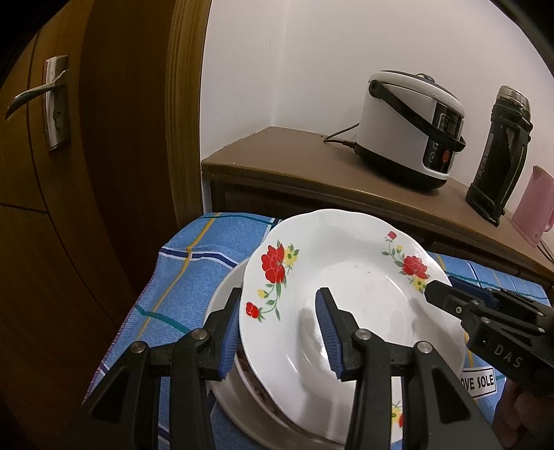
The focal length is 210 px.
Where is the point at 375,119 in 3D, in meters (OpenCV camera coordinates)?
(0.164, -0.200, 0.292)

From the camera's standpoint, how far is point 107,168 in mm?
232

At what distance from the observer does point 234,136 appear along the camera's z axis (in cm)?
36.9

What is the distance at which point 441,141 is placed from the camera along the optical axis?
0.787ft

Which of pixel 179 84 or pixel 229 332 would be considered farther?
pixel 179 84

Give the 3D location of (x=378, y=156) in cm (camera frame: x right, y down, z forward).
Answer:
(16.8, -13.7, 31.3)

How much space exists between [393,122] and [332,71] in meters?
0.345

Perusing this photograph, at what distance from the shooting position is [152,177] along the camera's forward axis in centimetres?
22.3

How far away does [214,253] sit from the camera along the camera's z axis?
0.203 m

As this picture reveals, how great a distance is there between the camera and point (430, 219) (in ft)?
0.835

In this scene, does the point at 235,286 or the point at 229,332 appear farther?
the point at 235,286

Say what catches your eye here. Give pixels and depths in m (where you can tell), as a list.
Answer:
- pink jug [533,204]
- white flowered plate [346,277]: 0.161 m
- wooden door [87,138]
- black flask [499,152]

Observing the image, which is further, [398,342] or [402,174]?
[402,174]

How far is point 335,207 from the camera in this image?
286 millimetres

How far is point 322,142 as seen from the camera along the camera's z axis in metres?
0.479

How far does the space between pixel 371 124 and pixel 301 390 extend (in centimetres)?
37.9

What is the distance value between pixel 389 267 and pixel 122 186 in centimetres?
34.9

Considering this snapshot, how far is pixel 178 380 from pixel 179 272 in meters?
0.156
